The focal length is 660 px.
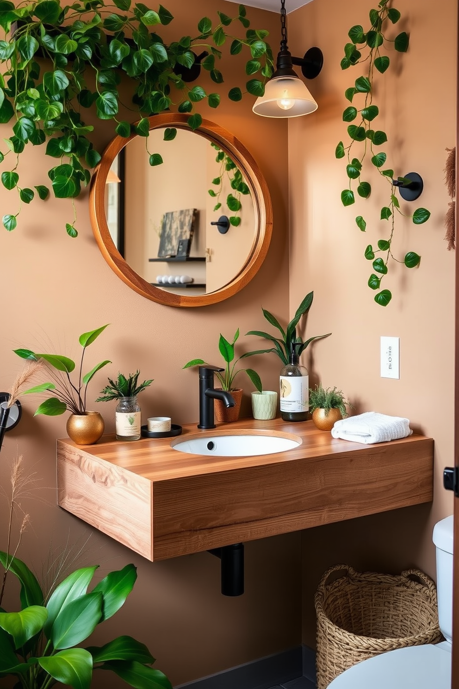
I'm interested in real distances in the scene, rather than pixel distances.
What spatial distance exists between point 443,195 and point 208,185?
0.78m

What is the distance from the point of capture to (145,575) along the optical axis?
6.73 ft

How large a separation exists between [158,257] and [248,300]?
0.39m

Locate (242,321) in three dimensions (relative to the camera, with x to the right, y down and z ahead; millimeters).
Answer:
(45, -82, 2309)

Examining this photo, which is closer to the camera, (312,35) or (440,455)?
(440,455)

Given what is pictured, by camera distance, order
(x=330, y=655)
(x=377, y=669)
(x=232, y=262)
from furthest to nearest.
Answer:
(x=232, y=262) → (x=330, y=655) → (x=377, y=669)

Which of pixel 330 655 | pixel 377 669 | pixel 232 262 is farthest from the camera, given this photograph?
pixel 232 262

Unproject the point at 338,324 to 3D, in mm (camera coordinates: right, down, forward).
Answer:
(367, -66, 2219)

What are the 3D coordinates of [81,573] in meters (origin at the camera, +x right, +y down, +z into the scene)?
(-0.36, 0.56, 1.60)

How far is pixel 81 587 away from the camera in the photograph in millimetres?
1569

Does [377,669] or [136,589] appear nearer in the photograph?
[377,669]

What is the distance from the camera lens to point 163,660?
209cm

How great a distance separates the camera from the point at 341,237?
2.19 meters

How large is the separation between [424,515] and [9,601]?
1.22m

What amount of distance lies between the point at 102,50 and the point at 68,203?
43 centimetres

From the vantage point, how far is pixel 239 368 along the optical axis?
90.9 inches

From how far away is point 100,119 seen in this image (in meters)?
1.96

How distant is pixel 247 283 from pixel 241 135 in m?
0.51

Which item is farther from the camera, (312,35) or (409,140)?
(312,35)

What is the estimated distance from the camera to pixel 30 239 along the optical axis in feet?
6.15

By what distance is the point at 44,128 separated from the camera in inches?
70.6

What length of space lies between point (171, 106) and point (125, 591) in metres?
1.44

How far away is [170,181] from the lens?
2.11 m
